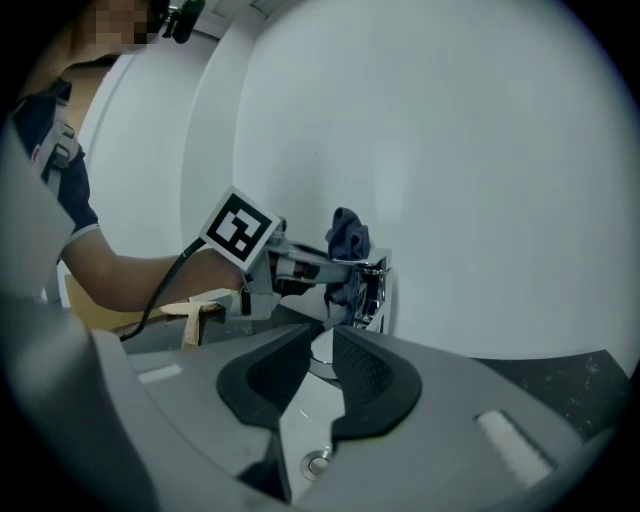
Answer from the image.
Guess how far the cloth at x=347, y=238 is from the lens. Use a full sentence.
Judging by eye, the cloth at x=347, y=238 is 21.4 cm from the camera.
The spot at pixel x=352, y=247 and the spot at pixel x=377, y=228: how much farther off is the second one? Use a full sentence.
The extra depth of the spot at pixel x=377, y=228 over the spot at pixel x=352, y=247 is 3.9 cm.
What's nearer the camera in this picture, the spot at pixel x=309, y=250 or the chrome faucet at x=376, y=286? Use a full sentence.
Of the spot at pixel x=309, y=250 and the chrome faucet at x=376, y=286, the one in front from the camera's view is the chrome faucet at x=376, y=286.
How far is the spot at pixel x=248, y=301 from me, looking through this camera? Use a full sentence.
The distance from the camera to the spot at pixel x=248, y=301 is 18.0 cm.
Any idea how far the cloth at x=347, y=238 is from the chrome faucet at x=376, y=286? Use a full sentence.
From the cloth at x=347, y=238 to the chrome faucet at x=376, y=286 it is 7.8 cm.
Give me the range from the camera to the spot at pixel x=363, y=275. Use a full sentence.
The z-distance from the camera to the spot at pixel x=363, y=275 is 19.0 cm.
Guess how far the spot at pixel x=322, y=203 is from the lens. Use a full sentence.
The estimated depth of the spot at pixel x=322, y=203 from the camera is 30.4 cm.
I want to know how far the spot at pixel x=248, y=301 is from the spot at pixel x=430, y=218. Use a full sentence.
The straight-line distance between the spot at pixel x=248, y=301 and the spot at pixel x=430, y=218 is 28.4 cm.
